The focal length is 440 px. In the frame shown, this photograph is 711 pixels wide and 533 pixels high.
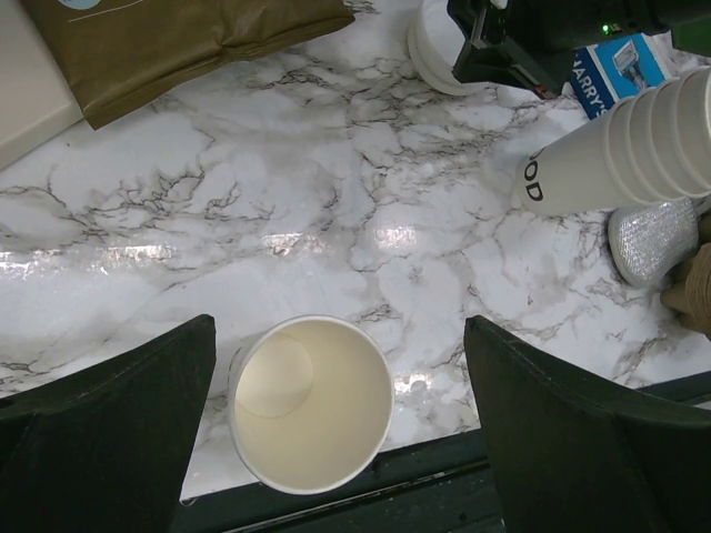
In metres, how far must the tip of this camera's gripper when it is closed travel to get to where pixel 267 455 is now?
0.131

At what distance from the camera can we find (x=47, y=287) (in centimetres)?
27.1

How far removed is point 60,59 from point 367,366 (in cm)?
25.4

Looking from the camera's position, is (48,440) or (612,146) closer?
(48,440)

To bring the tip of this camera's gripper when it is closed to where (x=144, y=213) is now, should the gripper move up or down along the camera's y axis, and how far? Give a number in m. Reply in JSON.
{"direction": "up", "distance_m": 0.059}

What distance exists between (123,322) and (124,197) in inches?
3.33

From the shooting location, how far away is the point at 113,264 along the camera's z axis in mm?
287

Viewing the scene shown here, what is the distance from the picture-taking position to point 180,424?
11.8 cm

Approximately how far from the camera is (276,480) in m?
0.209

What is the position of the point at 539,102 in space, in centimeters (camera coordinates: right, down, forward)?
(19.0, -17.8, 45.3)

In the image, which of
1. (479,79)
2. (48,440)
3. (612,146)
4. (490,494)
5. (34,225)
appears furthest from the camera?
(490,494)

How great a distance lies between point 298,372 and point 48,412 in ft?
0.859

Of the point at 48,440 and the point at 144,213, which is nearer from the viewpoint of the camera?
the point at 48,440

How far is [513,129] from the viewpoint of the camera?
0.436 m

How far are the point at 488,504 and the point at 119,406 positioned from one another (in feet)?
1.268

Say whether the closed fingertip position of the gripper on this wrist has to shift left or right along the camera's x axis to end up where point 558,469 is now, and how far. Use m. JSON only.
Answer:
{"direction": "right", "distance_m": 0.044}

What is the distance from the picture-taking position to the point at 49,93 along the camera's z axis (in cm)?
25.3

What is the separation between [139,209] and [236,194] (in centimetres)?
6.6

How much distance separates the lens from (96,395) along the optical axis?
0.269 ft

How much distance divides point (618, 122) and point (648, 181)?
0.160 feet

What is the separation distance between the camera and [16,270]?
10.44 inches

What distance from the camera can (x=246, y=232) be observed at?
1.059 feet

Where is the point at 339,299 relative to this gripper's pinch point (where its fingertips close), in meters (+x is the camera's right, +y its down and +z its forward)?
(-0.009, 0.003, 0.198)

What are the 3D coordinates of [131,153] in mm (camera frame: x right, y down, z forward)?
(-156, -81, 297)

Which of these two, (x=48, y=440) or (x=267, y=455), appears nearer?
(x=48, y=440)

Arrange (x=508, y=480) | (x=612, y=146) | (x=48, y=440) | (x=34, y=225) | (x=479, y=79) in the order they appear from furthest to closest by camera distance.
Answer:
(x=479, y=79) > (x=612, y=146) > (x=34, y=225) > (x=508, y=480) > (x=48, y=440)

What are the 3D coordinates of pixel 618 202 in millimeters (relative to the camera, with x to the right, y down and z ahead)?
(210, -56, 348)
